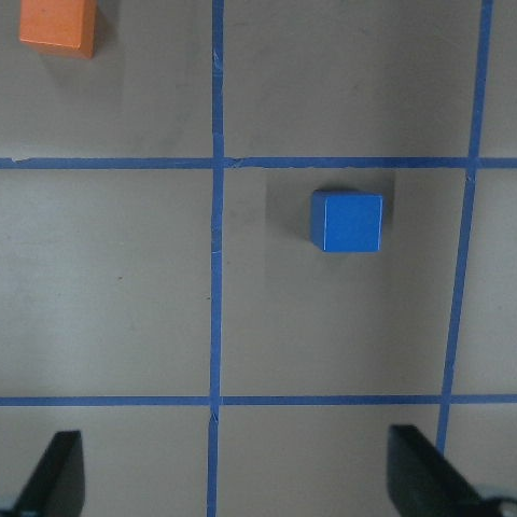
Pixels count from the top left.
Seen from the wrist camera, the blue block is offset from the fingertips by eleven centimetres to the right.
In the wrist camera image, the vertical offset of the blue block from the gripper's pointing line is seven centimetres up.
Along the gripper's pointing direction, the blue block lies ahead of the fingertips by twenty-seven centimetres.
